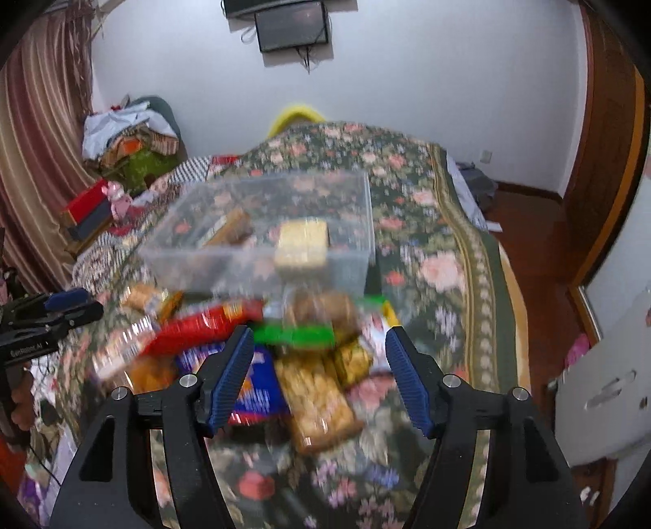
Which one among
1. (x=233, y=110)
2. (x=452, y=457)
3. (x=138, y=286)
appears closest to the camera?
(x=452, y=457)

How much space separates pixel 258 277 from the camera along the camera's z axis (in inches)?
9.66

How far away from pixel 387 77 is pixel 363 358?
1537mm

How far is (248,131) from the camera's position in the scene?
1.443 meters

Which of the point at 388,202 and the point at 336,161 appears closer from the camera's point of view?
the point at 388,202

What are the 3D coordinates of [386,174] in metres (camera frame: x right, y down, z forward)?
(0.158, -0.222, 0.542)

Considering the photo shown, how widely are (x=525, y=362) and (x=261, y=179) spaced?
394 millimetres

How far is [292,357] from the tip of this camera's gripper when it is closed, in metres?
0.071

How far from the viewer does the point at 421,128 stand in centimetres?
130.3

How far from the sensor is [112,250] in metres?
0.676

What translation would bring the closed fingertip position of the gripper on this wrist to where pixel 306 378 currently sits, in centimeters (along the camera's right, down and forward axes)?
(-1.0, 4.5, 4.9)

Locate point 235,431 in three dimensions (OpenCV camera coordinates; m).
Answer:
(-0.069, 0.135, 0.171)

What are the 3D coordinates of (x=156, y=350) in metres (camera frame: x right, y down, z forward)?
(-0.136, 0.068, 0.172)

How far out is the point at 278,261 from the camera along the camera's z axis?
0.727ft

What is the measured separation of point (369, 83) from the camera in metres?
1.148

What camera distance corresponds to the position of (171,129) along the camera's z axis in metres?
1.286

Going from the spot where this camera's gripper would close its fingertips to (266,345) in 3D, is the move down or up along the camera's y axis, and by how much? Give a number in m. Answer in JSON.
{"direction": "down", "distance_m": 0.022}

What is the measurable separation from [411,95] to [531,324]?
1.385 metres

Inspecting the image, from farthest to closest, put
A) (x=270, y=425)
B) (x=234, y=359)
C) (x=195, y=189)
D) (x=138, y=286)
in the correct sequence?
(x=195, y=189) → (x=138, y=286) → (x=270, y=425) → (x=234, y=359)

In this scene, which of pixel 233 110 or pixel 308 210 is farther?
pixel 233 110

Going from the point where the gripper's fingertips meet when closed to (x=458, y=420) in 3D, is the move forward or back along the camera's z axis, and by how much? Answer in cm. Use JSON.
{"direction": "back", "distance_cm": 7.8}

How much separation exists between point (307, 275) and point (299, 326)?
0.071m

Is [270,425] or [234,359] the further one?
[270,425]

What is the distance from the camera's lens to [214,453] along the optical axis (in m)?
0.154

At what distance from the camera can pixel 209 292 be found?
280 mm

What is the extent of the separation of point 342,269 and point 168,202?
103.8 centimetres

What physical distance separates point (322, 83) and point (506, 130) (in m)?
1.259
